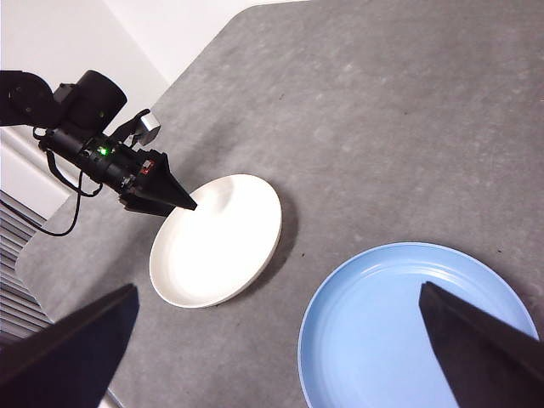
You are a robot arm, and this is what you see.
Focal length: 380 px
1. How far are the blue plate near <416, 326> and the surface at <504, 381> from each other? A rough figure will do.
roughly 29 centimetres
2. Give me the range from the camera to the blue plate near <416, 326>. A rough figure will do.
roughly 35 centimetres
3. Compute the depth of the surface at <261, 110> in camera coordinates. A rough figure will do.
roughly 66 centimetres
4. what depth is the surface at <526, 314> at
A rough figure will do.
roughly 30 centimetres
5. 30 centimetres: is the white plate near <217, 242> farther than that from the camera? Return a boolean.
true
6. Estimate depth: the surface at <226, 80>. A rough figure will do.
roughly 77 centimetres
